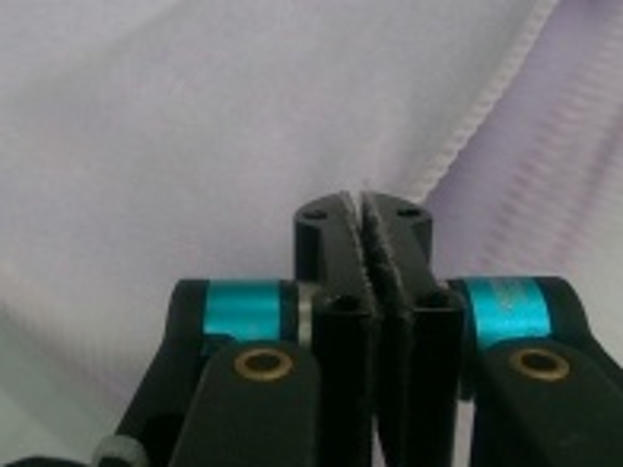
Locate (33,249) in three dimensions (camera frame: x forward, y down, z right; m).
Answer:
(0.152, 0.004, -0.062)

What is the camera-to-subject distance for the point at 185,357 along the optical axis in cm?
7.9

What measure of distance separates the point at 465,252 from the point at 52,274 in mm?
96

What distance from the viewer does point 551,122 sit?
0.616ft

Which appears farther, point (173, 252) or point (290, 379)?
point (173, 252)

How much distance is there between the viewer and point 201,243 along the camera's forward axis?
0.152m

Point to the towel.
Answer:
(217,52)

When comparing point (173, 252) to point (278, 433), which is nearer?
point (278, 433)

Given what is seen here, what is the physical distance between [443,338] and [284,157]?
93mm

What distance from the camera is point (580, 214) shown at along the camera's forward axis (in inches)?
6.76

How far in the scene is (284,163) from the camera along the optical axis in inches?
6.46

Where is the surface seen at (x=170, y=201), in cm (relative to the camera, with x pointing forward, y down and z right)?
(16.1, -0.7, -3.3)

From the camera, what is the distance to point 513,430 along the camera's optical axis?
0.065m

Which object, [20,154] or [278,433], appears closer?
[278,433]

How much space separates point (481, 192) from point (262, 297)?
0.107 m

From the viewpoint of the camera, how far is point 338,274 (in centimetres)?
8.7

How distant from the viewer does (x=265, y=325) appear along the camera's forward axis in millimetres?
83

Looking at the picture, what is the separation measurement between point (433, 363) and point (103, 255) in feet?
0.308
